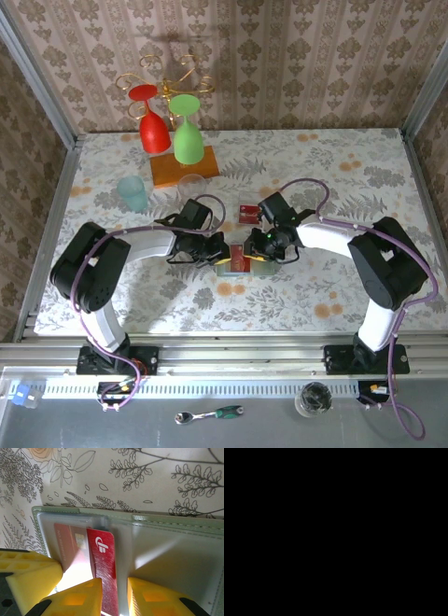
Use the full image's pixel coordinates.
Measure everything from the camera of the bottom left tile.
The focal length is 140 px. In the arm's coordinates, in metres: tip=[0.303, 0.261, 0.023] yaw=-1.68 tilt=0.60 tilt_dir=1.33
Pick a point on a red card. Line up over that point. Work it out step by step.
Red card: at (101, 553)
Going straight down, the gripper lands at: (117, 581)
Gap right in the image ≈ -0.010 m
Gap up in the image ≈ 0.021 m
Image right, in the arm's axes = (cos(yaw), sin(yaw)) = (cos(-1.68), sin(-1.68)) = (-0.109, -0.994)
Image up, in the arm's axes = (-sin(yaw), cos(yaw)) = (0.994, -0.109)
Move = gap right · image right + gap up · image up = -0.010 · (-0.109, -0.994) + 0.021 · (0.994, -0.109) = (0.022, 0.008) m
Goal = tip + move = (0.303, 0.261) + (0.022, 0.008) = (0.325, 0.269) m
Distance to move = √(0.022² + 0.008²) = 0.023 m
Lined up to begin with (within 0.02 m)? 0.023 ≥ 0.02, so no
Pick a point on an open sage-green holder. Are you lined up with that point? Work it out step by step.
Open sage-green holder: at (182, 528)
Going straight down, the gripper lands at: (117, 581)
Gap right in the image ≈ 0.034 m
Gap up in the image ≈ 0.044 m
Image right, in the arm's axes = (cos(yaw), sin(yaw)) = (cos(-1.68), sin(-1.68)) = (-0.109, -0.994)
Image up, in the arm's axes = (-sin(yaw), cos(yaw)) = (0.994, -0.109)
Move = gap right · image right + gap up · image up = 0.034 · (-0.109, -0.994) + 0.044 · (0.994, -0.109) = (0.040, -0.039) m
Goal = tip + move = (0.303, 0.261) + (0.040, -0.039) = (0.343, 0.222) m
Distance to move = √(0.040² + (-0.039)²) = 0.056 m
Lined up (within 0.02 m)? 0.056 ≥ 0.02, so no
